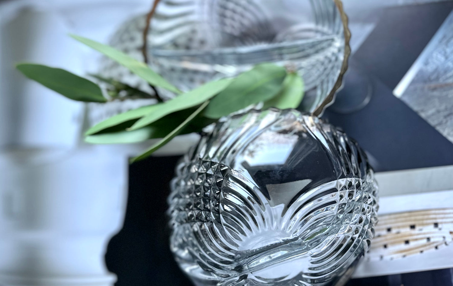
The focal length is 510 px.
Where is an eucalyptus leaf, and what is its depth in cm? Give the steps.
Position in the image: (149, 129)
Opposite edges: (85, 140), (213, 120)
Size in the image = √((213 − 85)² + (140 − 120)²) = 130 px
Real size ≈ 8.4 cm
Distance = focal length × real size ÷ size in the image = 510 × 8.4 ÷ 130 = 33.0 cm
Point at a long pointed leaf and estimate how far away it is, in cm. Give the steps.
Position in the image: (129, 64)
Opposite edges: (70, 35), (180, 92)
Size in the image = √((180 − 70)² + (92 − 35)²) = 124 px
Real size ≈ 8.5 cm
Distance = focal length × real size ÷ size in the image = 510 × 8.5 ÷ 124 = 35.0 cm
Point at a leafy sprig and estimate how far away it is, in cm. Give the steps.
Position in the image: (175, 108)
Opposite edges: (17, 67), (300, 99)
Size in the image = √((300 − 17)² + (99 − 67)²) = 285 px
Real size ≈ 18.7 cm
Distance = focal length × real size ÷ size in the image = 510 × 18.7 ÷ 285 = 33.5 cm
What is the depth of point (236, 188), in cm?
28.9
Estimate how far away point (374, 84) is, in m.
0.403
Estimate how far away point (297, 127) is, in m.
0.301
